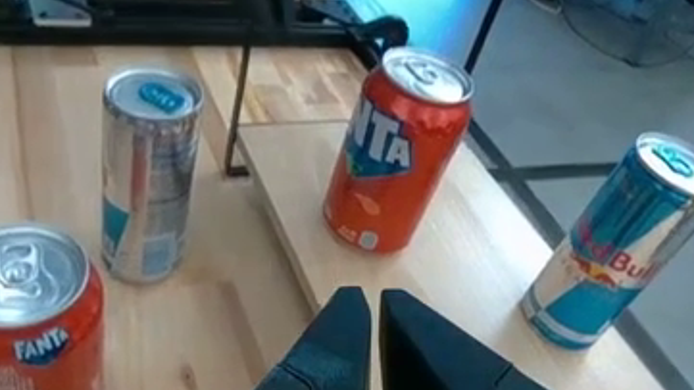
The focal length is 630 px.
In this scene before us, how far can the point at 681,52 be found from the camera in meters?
3.557

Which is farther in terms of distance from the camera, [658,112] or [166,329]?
[658,112]

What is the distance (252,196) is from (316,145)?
65 millimetres

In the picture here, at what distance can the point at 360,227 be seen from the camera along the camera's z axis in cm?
40.6

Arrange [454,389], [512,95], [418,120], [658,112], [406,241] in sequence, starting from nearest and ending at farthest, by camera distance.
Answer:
[454,389] < [418,120] < [406,241] < [512,95] < [658,112]

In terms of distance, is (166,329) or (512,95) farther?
(512,95)

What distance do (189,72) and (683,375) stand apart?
5.369 ft

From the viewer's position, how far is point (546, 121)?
8.407 feet

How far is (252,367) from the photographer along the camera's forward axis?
379 millimetres

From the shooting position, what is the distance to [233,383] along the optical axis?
36.9 cm

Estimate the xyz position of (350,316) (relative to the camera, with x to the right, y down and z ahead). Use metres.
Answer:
(0.001, 0.018, 0.091)

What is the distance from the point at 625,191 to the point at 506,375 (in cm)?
29.4

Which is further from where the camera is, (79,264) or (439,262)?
(439,262)

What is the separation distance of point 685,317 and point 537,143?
823 mm

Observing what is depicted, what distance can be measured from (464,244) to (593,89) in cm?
272.2

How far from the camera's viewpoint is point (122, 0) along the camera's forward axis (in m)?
0.624

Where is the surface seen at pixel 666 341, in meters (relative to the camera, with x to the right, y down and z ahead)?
(0.904, 0.415, 1.781)

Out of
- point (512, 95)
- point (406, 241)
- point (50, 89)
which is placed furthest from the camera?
point (512, 95)

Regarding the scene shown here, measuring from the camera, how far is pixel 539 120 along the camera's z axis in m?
2.558

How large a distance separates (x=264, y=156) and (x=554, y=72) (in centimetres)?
274.1

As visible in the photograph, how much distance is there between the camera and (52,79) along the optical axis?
1.775 feet

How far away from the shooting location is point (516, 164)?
2.267 metres

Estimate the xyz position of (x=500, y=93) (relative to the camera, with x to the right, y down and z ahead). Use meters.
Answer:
(0.641, -0.424, 2.652)
